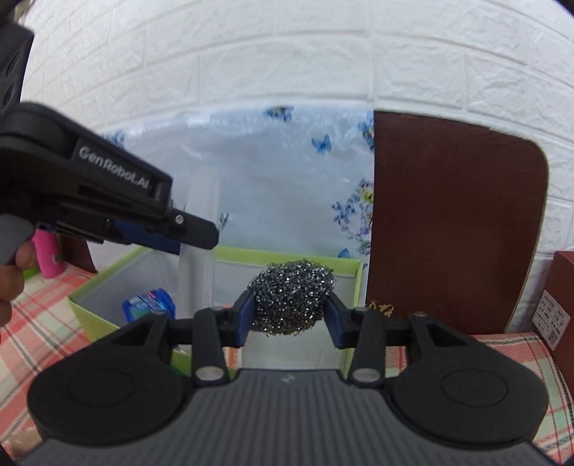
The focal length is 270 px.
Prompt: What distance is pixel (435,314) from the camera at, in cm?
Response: 26.7 cm.

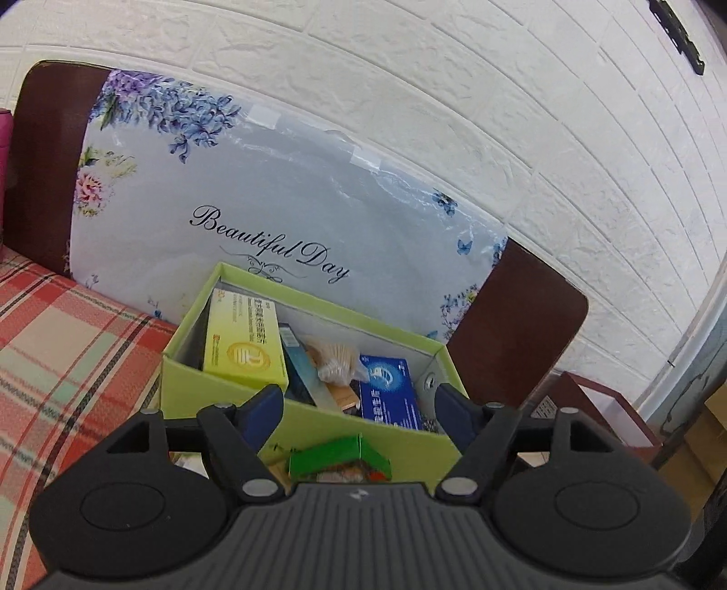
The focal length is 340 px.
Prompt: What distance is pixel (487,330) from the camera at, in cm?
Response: 41.2 cm.

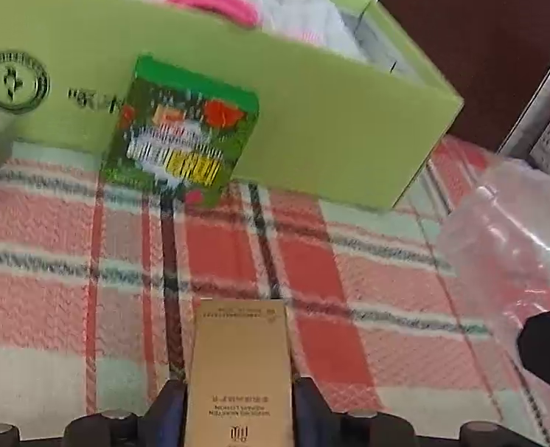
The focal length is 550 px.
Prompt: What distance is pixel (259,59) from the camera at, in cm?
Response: 24.6 cm.

